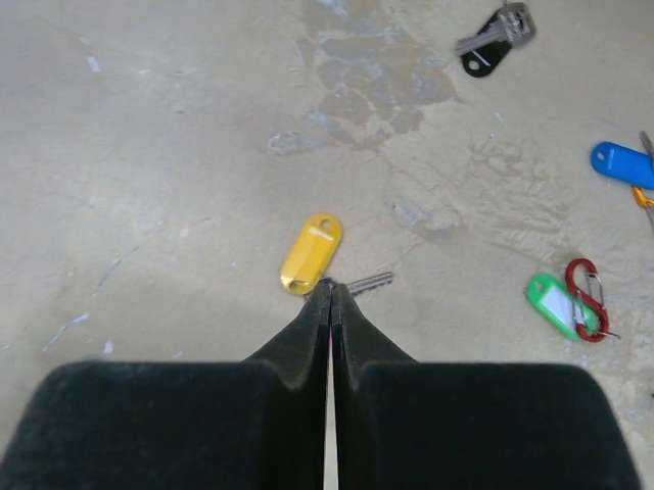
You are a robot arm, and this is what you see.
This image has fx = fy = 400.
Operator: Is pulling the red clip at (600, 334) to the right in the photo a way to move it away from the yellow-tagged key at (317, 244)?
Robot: Yes.
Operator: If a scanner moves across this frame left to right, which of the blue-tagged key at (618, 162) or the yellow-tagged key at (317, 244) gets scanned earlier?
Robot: The yellow-tagged key.
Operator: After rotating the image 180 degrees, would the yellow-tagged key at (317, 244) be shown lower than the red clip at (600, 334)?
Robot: Yes.
